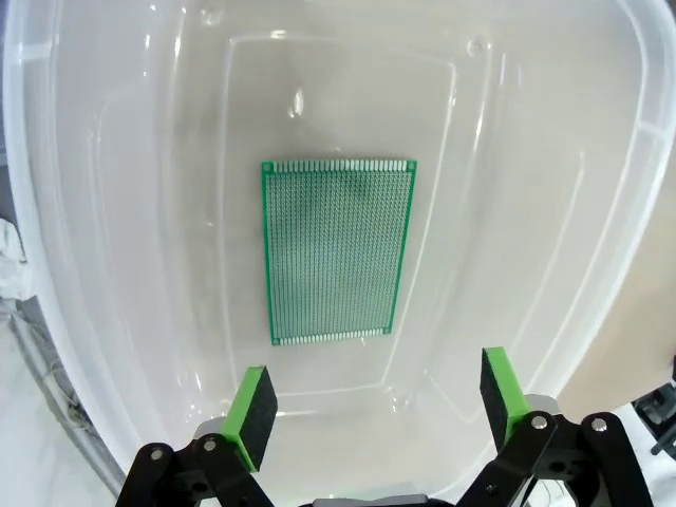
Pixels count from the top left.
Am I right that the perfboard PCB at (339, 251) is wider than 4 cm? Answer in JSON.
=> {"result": true}
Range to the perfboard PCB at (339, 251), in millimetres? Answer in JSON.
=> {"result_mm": 219}
